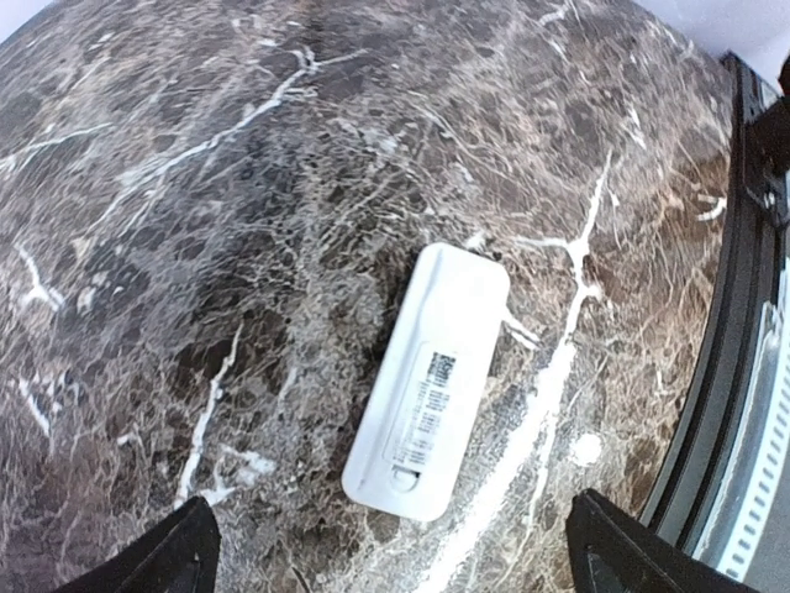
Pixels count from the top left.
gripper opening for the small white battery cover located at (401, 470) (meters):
0.05
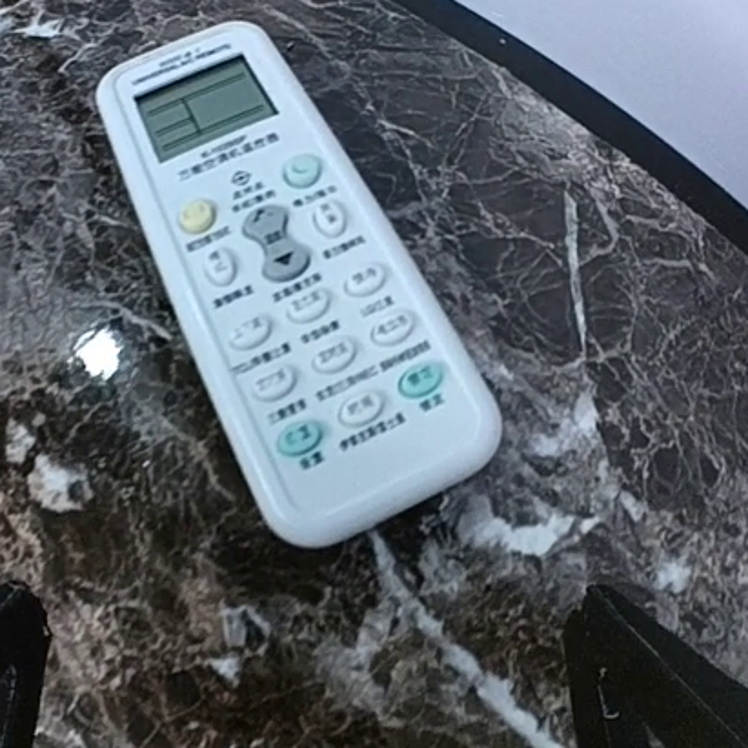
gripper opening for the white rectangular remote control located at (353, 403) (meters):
0.05
